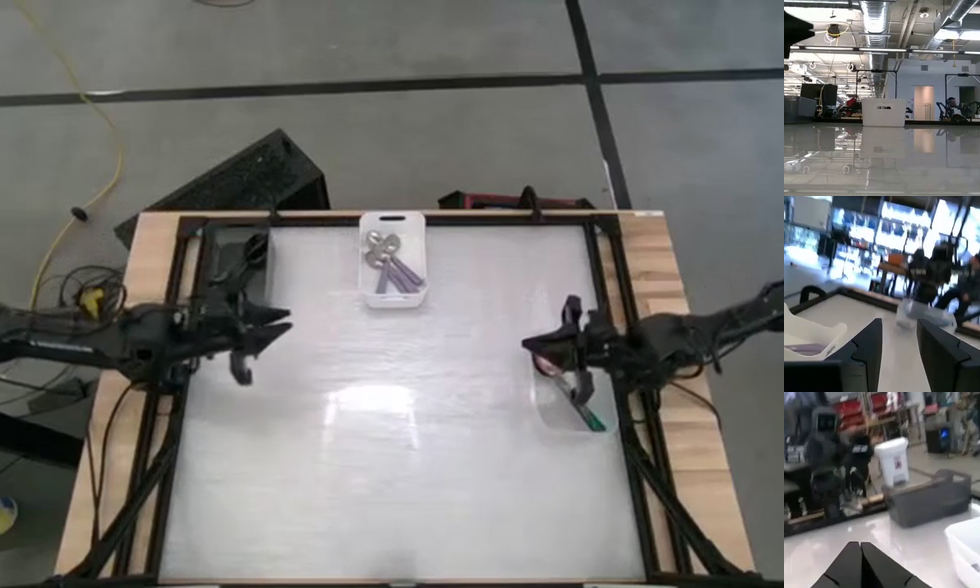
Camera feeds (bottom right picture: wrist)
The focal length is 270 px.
What distance separates the table at pixel x=840, y=568 from the camera?
A. 13 cm
B. 8 cm
B.

For this image, is point x=974, y=419 less than 880 cm away from the camera?
A. No
B. Yes
B.

hey which is further back, point x=929, y=555 or point x=970, y=441
A. point x=929, y=555
B. point x=970, y=441
B.

farther from camera: point x=959, y=448 or point x=802, y=556?
A. point x=959, y=448
B. point x=802, y=556
A.

